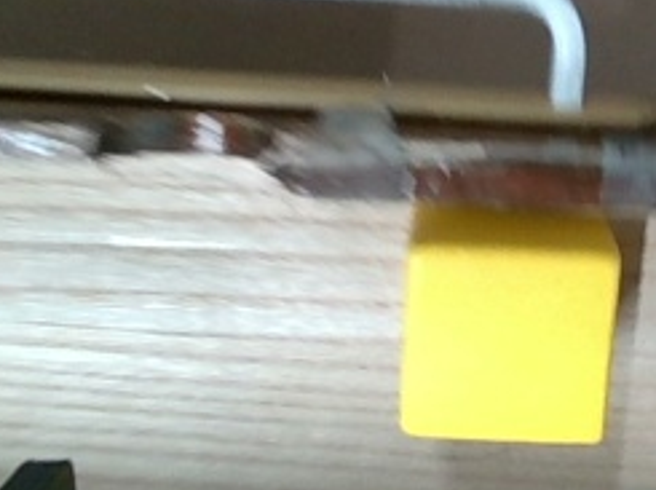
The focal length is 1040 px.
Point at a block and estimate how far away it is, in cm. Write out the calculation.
Pixel: (510, 322)
Edge pixels: (404, 319), (615, 334)
Apparent size = √((615 − 404)² + (334 − 319)²) = 212 px
Real size ≈ 5.8 cm
Depth = focal length × real size ÷ apparent size = 1040 × 5.8 ÷ 212 = 28.5 cm
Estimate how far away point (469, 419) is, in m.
0.287
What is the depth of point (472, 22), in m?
0.403
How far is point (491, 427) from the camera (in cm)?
28.8
